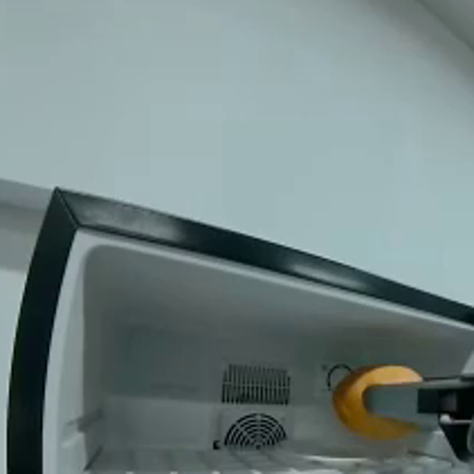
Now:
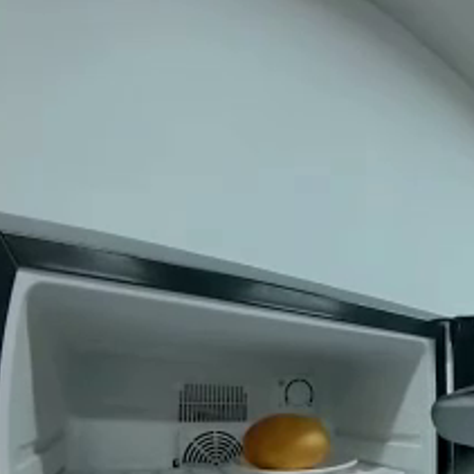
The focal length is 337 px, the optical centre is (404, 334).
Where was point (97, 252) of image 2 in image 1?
[156, 217]
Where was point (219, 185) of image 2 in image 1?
[257, 169]
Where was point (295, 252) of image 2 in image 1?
[330, 240]
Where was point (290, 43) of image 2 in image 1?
[329, 31]
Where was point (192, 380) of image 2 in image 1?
[236, 361]
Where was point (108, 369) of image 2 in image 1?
[152, 346]
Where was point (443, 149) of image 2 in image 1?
out of view
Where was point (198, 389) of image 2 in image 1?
[243, 370]
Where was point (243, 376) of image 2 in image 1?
[288, 358]
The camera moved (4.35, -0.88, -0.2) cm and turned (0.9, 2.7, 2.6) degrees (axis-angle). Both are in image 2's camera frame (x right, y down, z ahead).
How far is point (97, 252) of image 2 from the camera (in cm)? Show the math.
In image 1: (156, 217)
Lens distortion: too large to triangulate
Depth by eye ≈ 17.8 cm
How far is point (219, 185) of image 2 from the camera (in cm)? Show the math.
In image 1: (257, 169)
Lens distortion: too large to triangulate
Depth by eye ≈ 74.5 cm
